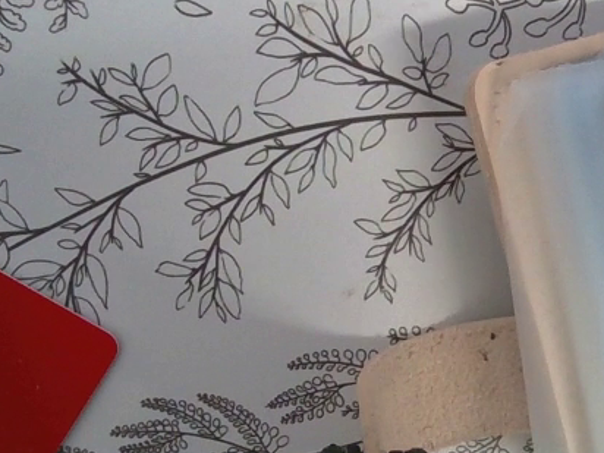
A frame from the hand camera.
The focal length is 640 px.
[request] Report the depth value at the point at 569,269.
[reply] 9.6 cm or so.
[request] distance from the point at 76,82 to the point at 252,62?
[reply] 2.8 cm or so.
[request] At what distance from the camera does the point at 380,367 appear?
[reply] Depth: 11.1 cm.
